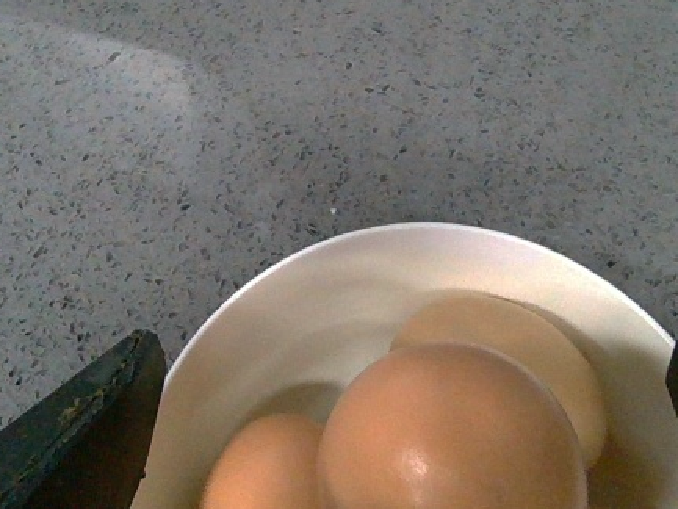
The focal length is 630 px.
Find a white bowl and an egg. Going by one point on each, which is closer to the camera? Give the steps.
White bowl: pixel (295, 335), depth ≈ 14.8 cm
Egg: pixel (451, 473), depth ≈ 8.8 cm
Depths: 8.8 < 14.8
Answer: egg
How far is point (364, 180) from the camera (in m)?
0.213
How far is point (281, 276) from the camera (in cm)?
13.9
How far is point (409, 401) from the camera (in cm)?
9.5
